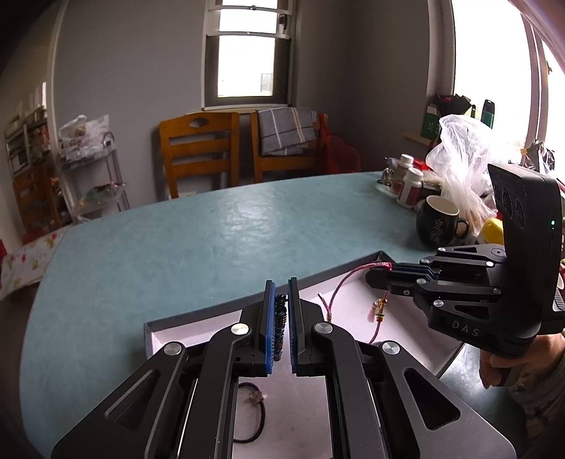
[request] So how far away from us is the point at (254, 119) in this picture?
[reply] 95.1 cm
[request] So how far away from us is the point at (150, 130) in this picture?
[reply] 89.9 cm
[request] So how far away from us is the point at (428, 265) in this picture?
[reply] 15.3 cm
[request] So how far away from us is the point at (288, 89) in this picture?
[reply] 114.1 cm
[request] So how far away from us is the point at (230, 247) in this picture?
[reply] 32.9 cm
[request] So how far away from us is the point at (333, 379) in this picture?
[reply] 5.5 cm
